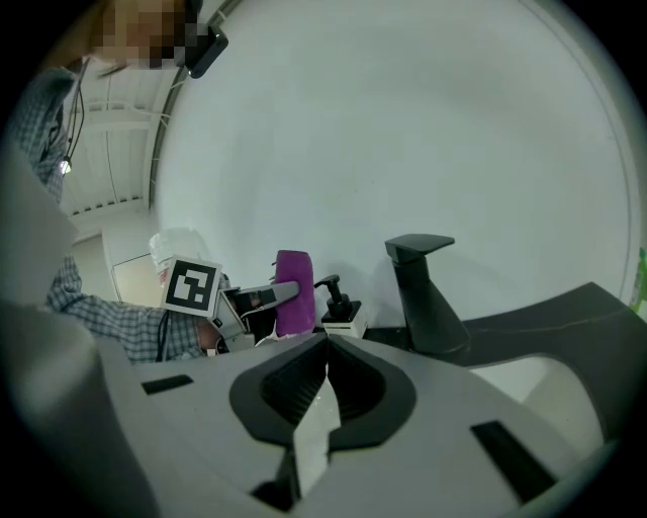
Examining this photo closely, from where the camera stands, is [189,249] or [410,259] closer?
[410,259]

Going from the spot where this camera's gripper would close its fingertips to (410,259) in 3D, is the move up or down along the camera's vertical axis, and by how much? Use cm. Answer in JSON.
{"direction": "up", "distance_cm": 5.2}

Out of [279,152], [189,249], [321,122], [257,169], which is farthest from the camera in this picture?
[189,249]

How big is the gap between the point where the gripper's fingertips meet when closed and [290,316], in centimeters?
15.2

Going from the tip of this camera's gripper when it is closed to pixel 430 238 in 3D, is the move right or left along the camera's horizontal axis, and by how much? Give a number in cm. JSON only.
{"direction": "right", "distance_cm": 12.5}

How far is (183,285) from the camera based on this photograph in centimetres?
13.5

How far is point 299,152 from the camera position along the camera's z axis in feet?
0.921

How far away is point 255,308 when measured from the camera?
0.646 feet

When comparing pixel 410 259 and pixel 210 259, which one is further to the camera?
pixel 210 259

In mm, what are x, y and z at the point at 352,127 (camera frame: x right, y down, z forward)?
(48, -230, 219)

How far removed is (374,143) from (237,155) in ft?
1.322

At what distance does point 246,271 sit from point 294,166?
37.8cm

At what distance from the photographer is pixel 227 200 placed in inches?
17.67

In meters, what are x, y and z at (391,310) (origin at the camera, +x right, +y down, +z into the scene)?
(0.132, 0.102, 0.281)

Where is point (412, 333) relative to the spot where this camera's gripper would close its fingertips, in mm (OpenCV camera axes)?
(81, 10, 4)

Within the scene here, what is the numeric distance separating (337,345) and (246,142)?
517 millimetres

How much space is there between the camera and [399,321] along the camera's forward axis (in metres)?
0.279

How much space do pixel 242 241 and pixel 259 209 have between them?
0.470 feet

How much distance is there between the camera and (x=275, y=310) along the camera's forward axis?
0.236m

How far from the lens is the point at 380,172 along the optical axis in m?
0.223

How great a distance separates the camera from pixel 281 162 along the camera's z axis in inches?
12.14

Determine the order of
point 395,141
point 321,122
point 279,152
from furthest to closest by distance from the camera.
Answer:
point 279,152 → point 321,122 → point 395,141

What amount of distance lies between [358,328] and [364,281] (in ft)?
0.303

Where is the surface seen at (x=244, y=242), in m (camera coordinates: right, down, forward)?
(-0.260, -0.052, 0.456)

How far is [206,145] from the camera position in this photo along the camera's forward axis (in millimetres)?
451

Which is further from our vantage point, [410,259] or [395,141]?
[395,141]

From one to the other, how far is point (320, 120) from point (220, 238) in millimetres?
538
